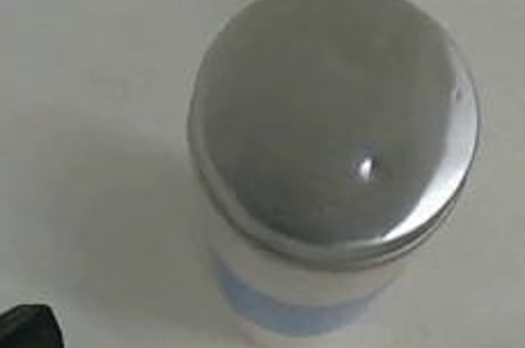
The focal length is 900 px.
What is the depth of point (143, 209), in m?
0.318
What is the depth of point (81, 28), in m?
0.333
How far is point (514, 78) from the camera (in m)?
0.348
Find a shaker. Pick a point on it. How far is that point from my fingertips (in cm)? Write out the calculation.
Where the fingertips would meet: at (300, 327), depth ≈ 14.9 cm
Shaker: at (333, 113), depth ≈ 17.6 cm
Forward = object depth - fingertip depth = 17.6 - 14.9 = 2.7 cm
Right of the fingertips ≈ 0.6 cm
Down from the fingertips ≈ -3.9 cm
Straight-line distance = √(forward² + right² + down²) = √(2.7² + 0.6² + (-3.9)²) = 4.8 cm
